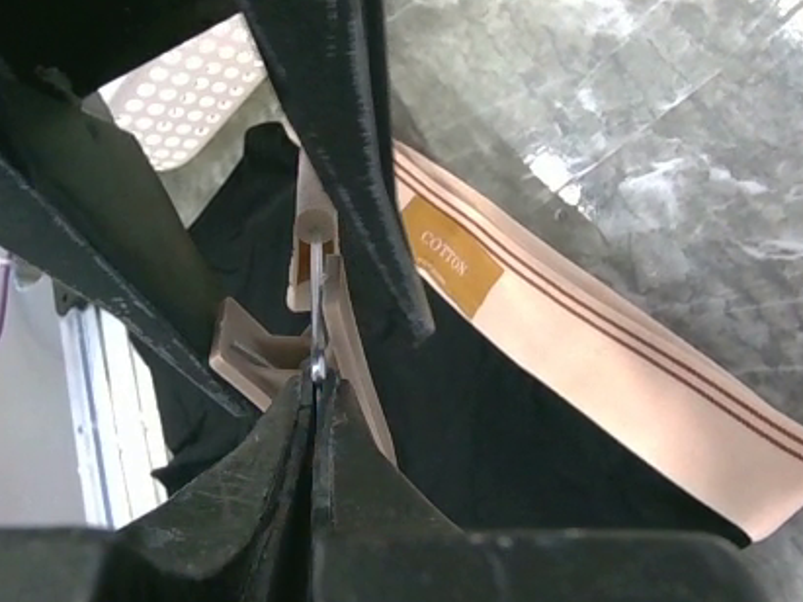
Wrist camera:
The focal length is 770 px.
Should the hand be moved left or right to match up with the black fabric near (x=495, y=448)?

I'd say right.

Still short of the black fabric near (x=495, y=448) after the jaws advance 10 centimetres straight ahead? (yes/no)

no

